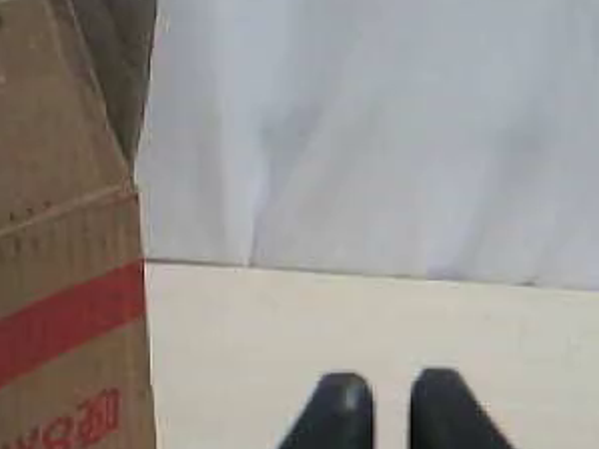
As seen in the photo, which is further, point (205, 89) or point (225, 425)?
point (205, 89)

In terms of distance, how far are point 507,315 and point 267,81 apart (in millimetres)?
231

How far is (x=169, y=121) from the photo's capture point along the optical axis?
67.0cm

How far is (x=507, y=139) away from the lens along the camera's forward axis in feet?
2.192

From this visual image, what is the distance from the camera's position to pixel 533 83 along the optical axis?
647 mm

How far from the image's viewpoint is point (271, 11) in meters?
0.631

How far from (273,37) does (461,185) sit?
16.7 cm

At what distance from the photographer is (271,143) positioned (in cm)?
67.6

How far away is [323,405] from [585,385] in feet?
1.740

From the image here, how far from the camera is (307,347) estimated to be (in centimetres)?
62.3

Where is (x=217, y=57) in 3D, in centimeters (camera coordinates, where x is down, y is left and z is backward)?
(-10.9, 5.3, -64.7)

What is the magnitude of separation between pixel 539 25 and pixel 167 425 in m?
0.339

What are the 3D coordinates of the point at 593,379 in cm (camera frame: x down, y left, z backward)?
(9.7, -18.4, -60.8)

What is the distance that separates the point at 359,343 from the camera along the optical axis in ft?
2.074

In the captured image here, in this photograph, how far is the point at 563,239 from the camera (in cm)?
70.4

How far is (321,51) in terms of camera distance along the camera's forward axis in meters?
0.642

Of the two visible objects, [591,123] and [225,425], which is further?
[591,123]

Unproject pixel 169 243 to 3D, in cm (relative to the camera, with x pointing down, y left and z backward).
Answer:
(1.4, 9.3, -71.8)

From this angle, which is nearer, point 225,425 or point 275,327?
point 225,425

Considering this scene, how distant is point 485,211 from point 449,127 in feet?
0.234

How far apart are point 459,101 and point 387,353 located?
0.577 ft
